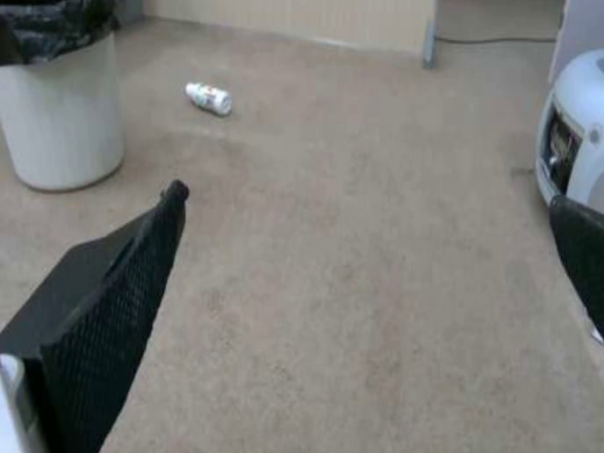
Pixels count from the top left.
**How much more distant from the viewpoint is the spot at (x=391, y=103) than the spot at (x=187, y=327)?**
64.9 centimetres

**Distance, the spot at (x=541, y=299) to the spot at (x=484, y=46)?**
140.5 centimetres

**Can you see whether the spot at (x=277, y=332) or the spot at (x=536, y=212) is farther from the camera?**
the spot at (x=536, y=212)

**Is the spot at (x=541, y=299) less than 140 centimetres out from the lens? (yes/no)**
yes

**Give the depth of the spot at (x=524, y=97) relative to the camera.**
136.6 centimetres

